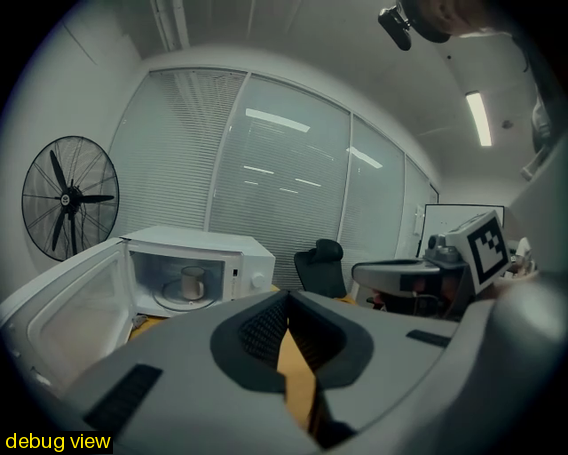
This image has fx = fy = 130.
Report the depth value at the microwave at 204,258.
About 33.4 cm.

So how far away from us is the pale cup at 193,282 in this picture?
36.2 cm.

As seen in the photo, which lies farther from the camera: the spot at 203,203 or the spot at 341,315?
The spot at 203,203 is farther.

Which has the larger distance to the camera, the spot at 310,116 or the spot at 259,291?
Looks like the spot at 310,116.

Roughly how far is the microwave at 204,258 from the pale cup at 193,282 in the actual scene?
approx 11.5 cm

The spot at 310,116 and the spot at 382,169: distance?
103.3 cm

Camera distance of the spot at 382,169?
131.1 cm from the camera.

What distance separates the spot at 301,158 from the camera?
Roughly 101.3 cm.

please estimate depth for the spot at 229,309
Somewhere near 6.7 cm.

